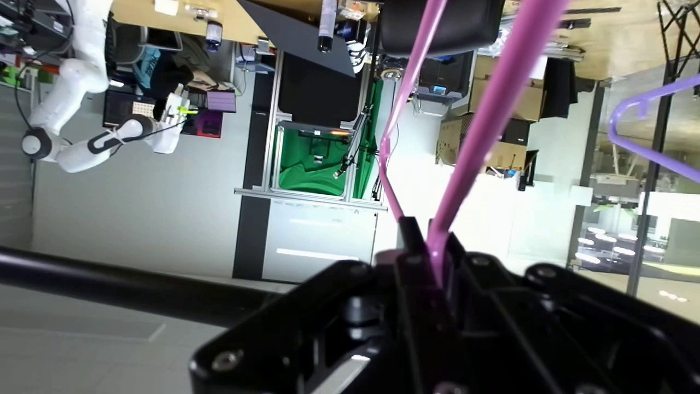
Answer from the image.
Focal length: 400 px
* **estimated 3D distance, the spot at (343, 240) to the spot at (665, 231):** 2.95 m
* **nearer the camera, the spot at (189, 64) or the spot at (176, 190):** The spot at (189, 64)
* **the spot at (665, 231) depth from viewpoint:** 3.55 m
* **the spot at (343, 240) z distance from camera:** 4.22 m
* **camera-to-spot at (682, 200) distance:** 3.45 m
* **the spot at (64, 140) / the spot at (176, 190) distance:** 2.59 m
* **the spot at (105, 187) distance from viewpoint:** 4.12 m
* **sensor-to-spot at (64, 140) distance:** 1.64 m
